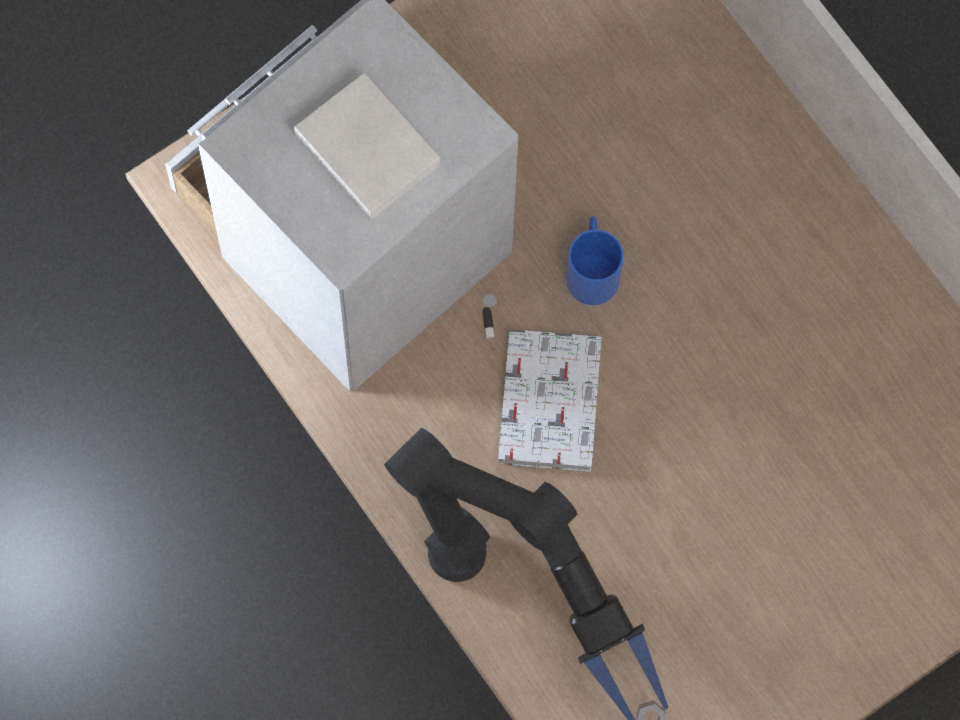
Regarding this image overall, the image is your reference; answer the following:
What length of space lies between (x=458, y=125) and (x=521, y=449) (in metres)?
0.575

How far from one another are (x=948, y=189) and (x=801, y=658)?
0.719 m

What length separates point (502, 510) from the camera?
447.2 cm

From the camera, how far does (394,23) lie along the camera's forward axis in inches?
176.57

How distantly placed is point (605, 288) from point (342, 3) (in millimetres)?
1093

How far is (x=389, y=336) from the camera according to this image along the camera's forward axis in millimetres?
4743

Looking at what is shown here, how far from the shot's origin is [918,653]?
4723 mm

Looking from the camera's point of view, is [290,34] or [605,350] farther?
[290,34]

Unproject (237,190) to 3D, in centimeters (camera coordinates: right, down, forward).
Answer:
(-33.5, -23.4, 444.1)

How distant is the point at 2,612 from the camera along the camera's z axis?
5342mm

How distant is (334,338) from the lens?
15.211 ft

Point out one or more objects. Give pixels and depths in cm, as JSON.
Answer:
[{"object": "book", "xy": [550, 400], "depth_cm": 480.1}, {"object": "plug", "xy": [488, 322], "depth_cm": 485.2}]

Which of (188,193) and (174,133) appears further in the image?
(174,133)

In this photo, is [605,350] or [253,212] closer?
[253,212]

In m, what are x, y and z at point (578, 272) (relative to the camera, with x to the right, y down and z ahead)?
(0.150, -0.133, 4.887)

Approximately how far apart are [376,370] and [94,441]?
0.779 m

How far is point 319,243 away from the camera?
4389mm

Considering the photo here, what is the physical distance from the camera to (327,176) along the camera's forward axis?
441.8 centimetres
